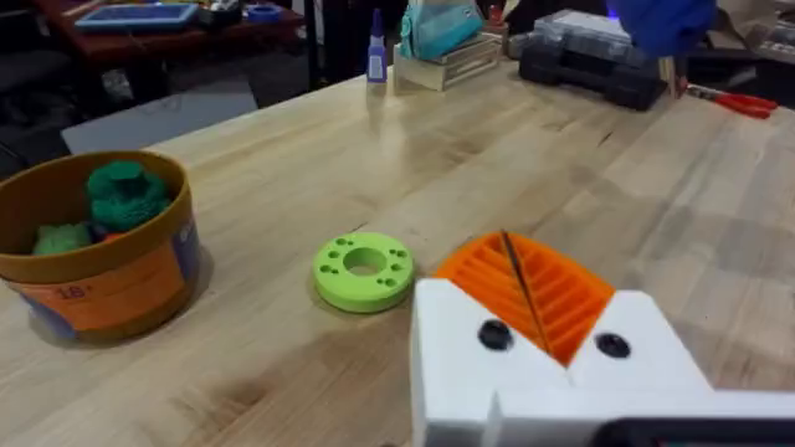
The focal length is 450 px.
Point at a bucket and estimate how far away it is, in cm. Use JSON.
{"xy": [106, 289], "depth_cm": 30.6}
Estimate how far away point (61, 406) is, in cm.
30.4
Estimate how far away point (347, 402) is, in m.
0.31
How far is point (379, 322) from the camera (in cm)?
37.3
